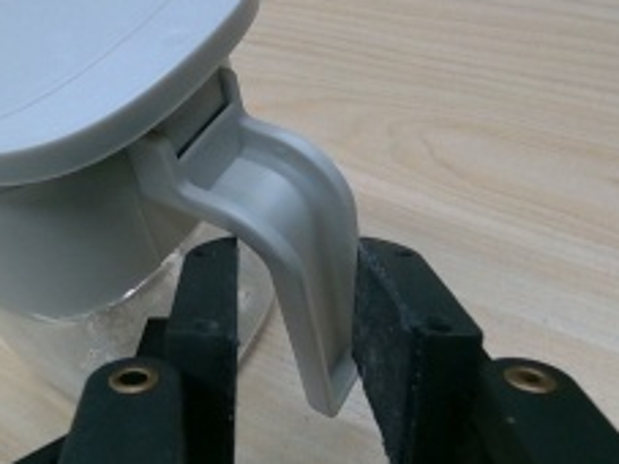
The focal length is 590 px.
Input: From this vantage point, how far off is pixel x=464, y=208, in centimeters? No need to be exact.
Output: Somewhere near 22 centimeters.
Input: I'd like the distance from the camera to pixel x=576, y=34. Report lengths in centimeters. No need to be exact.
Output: I'd say 28 centimeters.
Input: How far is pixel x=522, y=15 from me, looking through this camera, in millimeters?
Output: Roughly 293 millimeters.
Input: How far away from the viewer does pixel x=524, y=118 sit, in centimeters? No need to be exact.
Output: About 25 centimeters.
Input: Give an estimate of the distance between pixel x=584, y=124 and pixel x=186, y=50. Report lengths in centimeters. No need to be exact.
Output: roughly 19 centimeters
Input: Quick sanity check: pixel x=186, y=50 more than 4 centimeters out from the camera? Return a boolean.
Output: True
